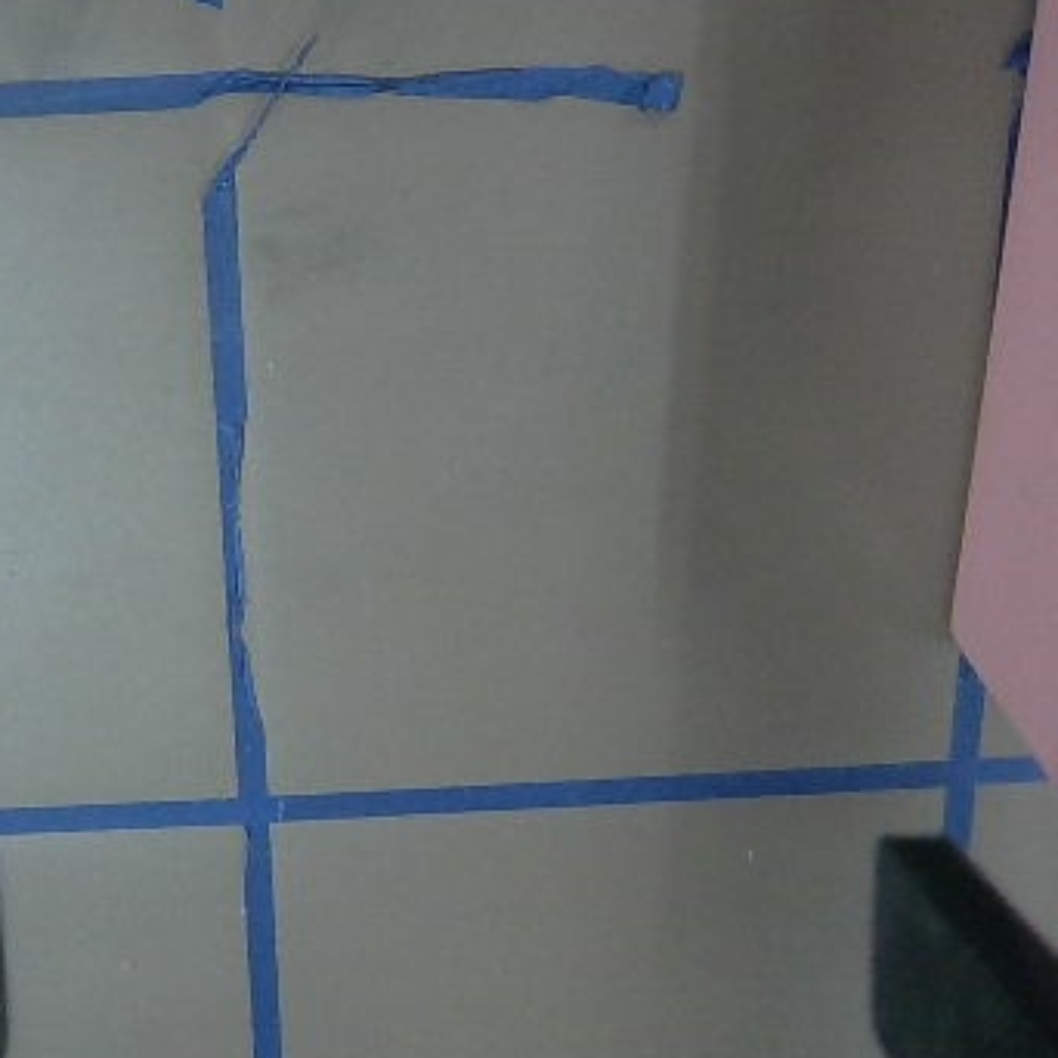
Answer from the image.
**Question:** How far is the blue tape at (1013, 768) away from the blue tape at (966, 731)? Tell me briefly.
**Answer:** Close to 0.9 inches.

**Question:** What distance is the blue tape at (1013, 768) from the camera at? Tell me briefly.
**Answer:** I'd say 18.9 inches.

